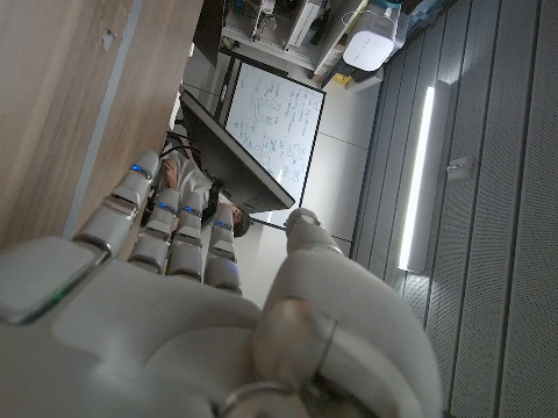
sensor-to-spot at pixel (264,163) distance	2.11 metres
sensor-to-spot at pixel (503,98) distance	1.64 metres
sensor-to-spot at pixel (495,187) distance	1.54 metres
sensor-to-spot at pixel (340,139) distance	2.58 metres
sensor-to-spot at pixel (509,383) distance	1.26 metres
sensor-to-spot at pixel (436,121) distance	1.93 metres
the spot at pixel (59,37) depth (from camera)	0.14 metres
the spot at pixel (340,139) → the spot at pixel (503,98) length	1.15 metres
